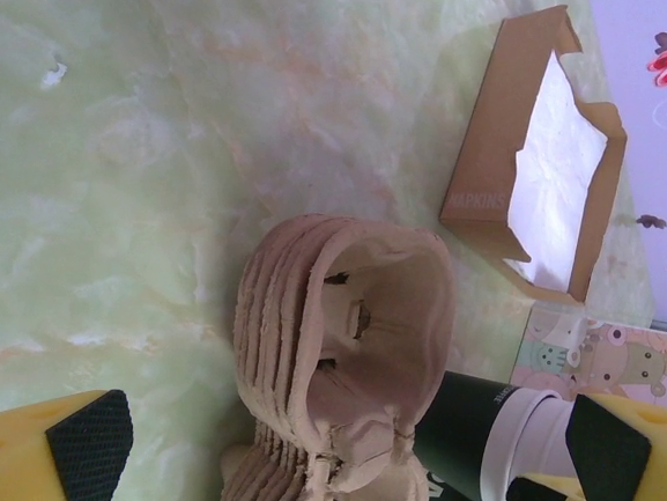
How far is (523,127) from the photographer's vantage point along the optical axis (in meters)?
0.339

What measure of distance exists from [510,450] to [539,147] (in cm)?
27.7

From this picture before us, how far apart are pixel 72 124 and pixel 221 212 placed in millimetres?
78

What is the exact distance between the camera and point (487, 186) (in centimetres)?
34.4

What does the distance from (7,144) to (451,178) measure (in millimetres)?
300

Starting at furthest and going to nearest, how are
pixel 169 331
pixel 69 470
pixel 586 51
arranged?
pixel 586 51
pixel 169 331
pixel 69 470

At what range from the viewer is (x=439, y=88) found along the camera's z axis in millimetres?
352

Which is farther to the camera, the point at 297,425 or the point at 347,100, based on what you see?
the point at 347,100

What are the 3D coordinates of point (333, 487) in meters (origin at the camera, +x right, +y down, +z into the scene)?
(0.000, 0.106, 0.204)

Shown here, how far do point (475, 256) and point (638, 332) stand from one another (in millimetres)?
175

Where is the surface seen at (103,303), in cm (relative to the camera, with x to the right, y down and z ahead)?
(-10.3, 2.4, 20.5)

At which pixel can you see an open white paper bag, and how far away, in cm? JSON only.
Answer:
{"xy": [558, 177], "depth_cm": 44.9}

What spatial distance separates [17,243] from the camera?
181mm

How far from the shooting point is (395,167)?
327 millimetres

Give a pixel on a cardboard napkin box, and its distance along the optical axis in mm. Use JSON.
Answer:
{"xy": [539, 152], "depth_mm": 414}

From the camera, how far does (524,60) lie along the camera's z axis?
0.366 metres

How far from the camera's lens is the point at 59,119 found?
0.186 metres

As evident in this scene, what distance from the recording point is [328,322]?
0.243 metres

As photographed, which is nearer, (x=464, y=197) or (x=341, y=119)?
(x=341, y=119)
